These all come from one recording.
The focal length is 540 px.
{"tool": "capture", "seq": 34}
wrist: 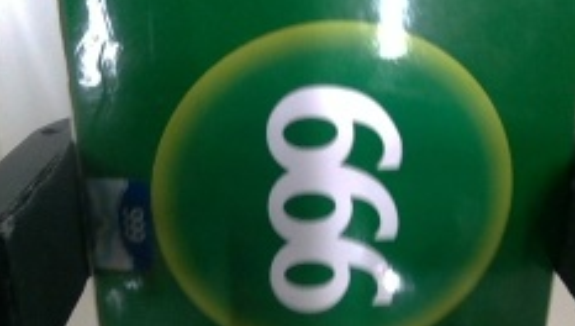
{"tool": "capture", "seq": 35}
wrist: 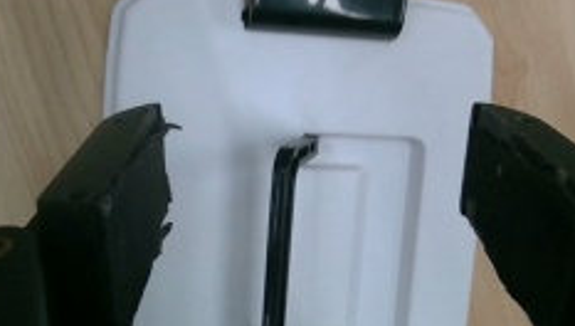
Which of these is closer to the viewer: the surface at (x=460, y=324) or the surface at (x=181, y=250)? The surface at (x=181, y=250)
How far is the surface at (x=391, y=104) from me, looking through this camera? 27.2cm
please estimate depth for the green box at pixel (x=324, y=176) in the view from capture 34 7.7cm
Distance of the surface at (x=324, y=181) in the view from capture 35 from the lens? 27.2cm
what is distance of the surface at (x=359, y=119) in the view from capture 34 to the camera 7.5cm
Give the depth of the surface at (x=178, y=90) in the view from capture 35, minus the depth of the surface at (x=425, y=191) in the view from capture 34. 16.7cm
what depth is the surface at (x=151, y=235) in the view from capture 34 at 8.0cm
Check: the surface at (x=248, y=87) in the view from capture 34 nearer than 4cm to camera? No
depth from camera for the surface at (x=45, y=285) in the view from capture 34 7.4cm
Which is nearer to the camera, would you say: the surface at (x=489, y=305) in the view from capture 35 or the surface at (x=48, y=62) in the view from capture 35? The surface at (x=48, y=62) in the view from capture 35
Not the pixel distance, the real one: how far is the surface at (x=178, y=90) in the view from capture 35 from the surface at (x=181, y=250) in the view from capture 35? 7.8cm
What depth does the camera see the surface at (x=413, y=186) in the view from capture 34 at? 7.8cm
